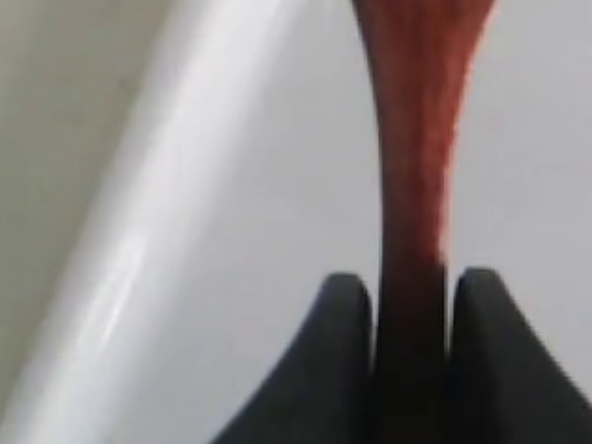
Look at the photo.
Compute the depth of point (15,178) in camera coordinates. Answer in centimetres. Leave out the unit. 18.0
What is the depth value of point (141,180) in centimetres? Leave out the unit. 17.1
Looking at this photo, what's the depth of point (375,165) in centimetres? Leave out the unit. 17.3
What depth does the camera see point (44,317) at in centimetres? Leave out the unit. 18.6
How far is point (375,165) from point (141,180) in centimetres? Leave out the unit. 4.2
